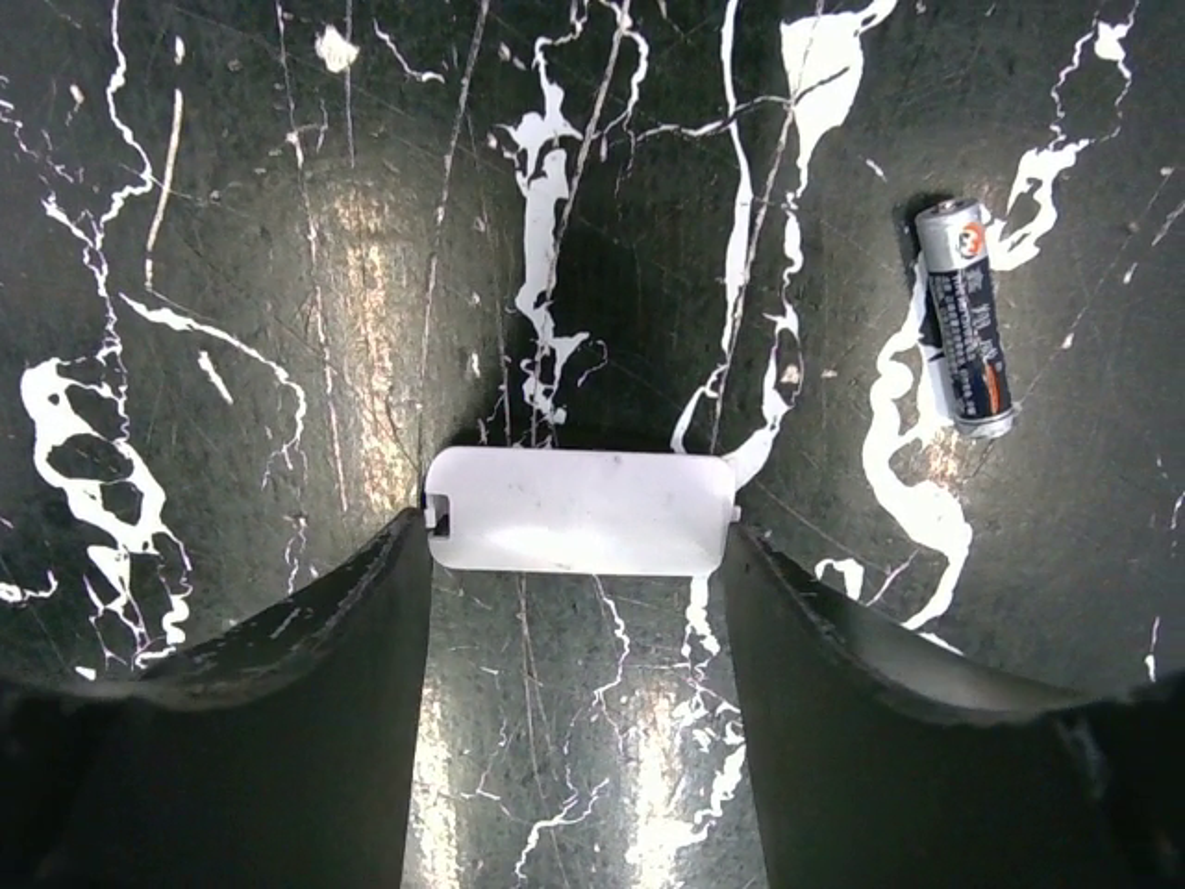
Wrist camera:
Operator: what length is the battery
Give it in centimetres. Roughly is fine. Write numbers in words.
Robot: four centimetres
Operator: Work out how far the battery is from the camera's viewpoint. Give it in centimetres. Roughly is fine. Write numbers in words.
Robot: twelve centimetres
